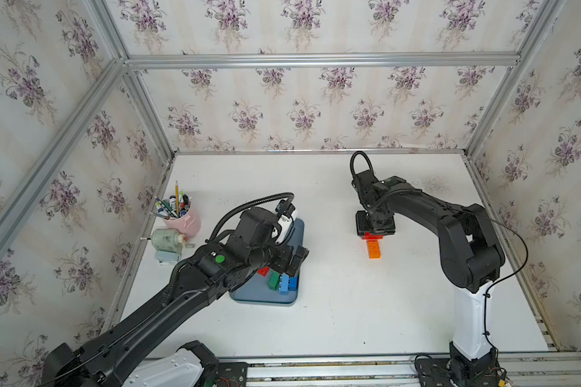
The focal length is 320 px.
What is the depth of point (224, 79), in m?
1.058
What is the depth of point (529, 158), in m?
0.990
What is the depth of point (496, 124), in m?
1.138
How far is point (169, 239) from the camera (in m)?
0.901
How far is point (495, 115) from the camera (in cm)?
112.2
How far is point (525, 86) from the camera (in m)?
0.991
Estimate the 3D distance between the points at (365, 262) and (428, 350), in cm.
27.0
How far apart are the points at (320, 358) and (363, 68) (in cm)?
85.7
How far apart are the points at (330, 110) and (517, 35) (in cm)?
60.7
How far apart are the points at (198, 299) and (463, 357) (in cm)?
54.4
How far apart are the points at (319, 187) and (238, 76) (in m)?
0.464
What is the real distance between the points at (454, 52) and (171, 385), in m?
1.115
